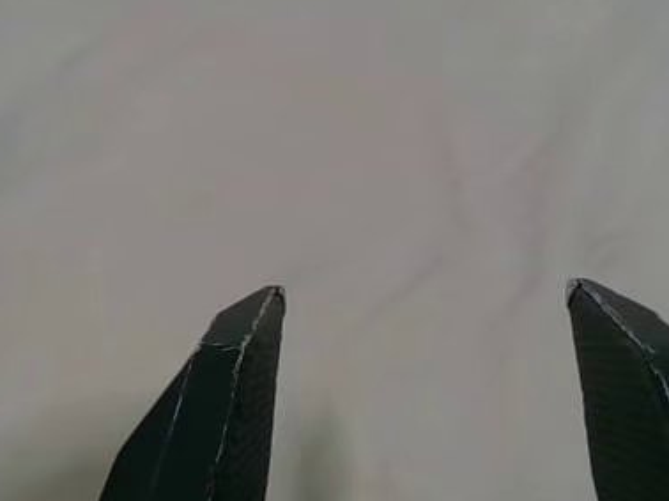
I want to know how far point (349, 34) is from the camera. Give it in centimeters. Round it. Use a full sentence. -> From the viewpoint of this photo, point (349, 34) is 33cm away.
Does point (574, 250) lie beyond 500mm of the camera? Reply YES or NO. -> NO
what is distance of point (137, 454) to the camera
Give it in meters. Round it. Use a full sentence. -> In camera coordinates, point (137, 454) has a depth of 0.08m.
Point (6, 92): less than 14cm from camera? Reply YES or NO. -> NO
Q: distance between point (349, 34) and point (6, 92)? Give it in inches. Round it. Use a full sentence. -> The actual distance between point (349, 34) and point (6, 92) is close to 6in.
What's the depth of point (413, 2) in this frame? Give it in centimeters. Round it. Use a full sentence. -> The estimated depth of point (413, 2) from the camera is 34cm.
